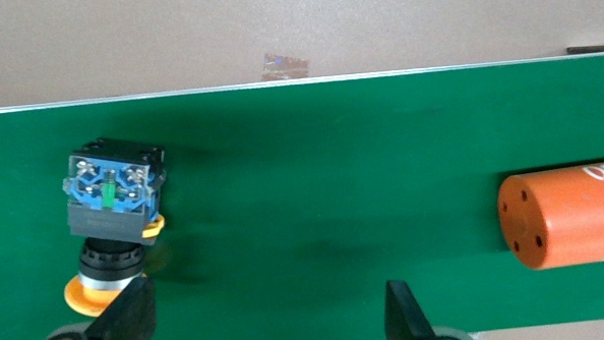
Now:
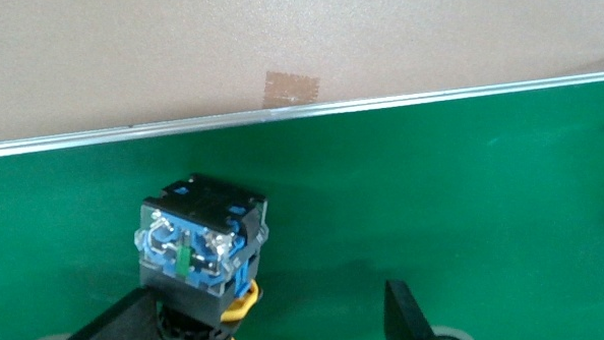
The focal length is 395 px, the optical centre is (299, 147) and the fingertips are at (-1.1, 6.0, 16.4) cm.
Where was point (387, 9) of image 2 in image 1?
[368, 4]
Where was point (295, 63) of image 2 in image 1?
[289, 47]
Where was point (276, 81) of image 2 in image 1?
[272, 62]
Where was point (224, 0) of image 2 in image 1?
out of view
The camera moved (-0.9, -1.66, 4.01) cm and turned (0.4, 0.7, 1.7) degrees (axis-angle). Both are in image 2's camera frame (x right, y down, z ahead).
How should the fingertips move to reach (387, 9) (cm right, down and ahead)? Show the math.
In image 1: (368, 4)
Lens distortion: small
With the camera's turn undone = (368, 4) rotated by (-0.4, -0.7, -1.7) degrees = (359, 5)
Disparity in x = 359 − 387 = -28 px
Pixels from centre = 359 − 299 = 60 px
Depth = (focal length × move right − pixels from centre × move ahead) ÷ disparity = (395 × (-0.9) − 60 × 4.01) ÷ (-28) = (-355.5 − 240.6) ÷ (-28) = -596.1 ÷ (-28) = 21.3 cm
Right of the camera = (x − centre x) × depth ÷ focal length = (387 − 299) × 21.3 ÷ 395 = 4.7 cm
Down from the camera = (y − centre y) × depth ÷ focal length = (9 − 147) × 21.3 ÷ 395 = -7.4 cm
From the fingertips = (right, down, depth) − fingertips = (4.7, -7.4, 21.3) − (-1.1, 6.0, 16.4) = (5.8, -13.4, 4.9) cm
Would the fingertips close on that exact spot? no
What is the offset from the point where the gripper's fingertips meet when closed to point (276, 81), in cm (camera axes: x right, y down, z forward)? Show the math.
In image 1: (272, 62)
Lens distortion: small, but the shift is too small to rely on once the turn is undone
Depth by eye ≈ 21.6 cm
Right of the camera = (x − centre x) × depth ÷ focal length = (276 − 299) × 21.6 ÷ 395 = -1.3 cm
Down from the camera = (y − centre y) × depth ÷ focal length = (81 − 147) × 21.6 ÷ 395 = -3.6 cm
From the fingertips = (right, down, depth) − fingertips = (-1.3, -3.6, 21.6) − (-1.1, 6.0, 16.4) = (-0.2, -9.6, 5.2) cm
Would the fingertips close on that exact spot? no
